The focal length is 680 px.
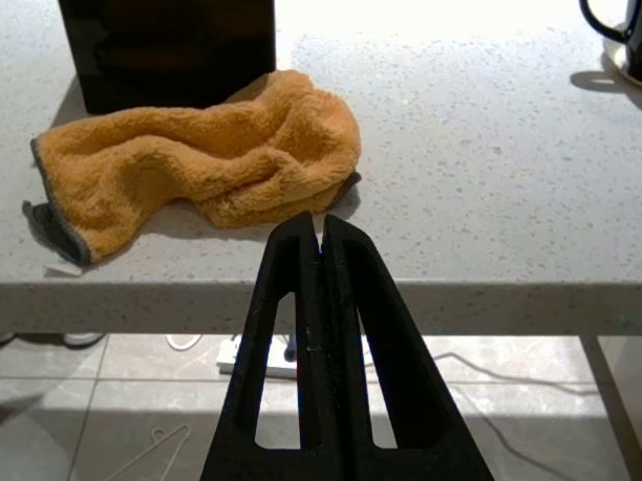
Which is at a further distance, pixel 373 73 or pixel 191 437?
pixel 191 437

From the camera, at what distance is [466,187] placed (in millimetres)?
410

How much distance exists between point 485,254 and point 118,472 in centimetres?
117.2

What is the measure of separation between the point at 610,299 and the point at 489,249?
6.4 centimetres

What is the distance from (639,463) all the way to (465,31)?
1112 millimetres

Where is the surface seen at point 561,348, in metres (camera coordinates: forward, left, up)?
(1.575, -0.538, -0.245)

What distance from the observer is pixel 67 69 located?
1.716 ft

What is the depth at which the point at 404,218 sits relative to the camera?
386 millimetres

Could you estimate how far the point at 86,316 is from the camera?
35.1 centimetres

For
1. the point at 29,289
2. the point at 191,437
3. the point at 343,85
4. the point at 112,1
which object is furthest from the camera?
the point at 191,437

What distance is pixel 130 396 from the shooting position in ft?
4.796

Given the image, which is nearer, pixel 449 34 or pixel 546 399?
pixel 449 34

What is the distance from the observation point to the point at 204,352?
154.3cm

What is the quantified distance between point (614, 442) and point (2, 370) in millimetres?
1338

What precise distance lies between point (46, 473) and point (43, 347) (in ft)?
1.129

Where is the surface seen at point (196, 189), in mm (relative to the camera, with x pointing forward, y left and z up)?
(360, 67, 28)

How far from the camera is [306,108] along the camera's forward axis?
38.1 cm

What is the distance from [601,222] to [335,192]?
146 mm

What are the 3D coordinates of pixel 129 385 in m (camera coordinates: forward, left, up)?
(1.486, 0.434, -0.325)

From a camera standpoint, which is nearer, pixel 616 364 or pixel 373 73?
pixel 373 73

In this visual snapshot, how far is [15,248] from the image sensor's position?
0.358 m

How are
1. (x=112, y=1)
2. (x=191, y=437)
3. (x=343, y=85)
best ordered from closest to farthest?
(x=112, y=1)
(x=343, y=85)
(x=191, y=437)

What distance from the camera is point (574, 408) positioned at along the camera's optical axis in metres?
1.458
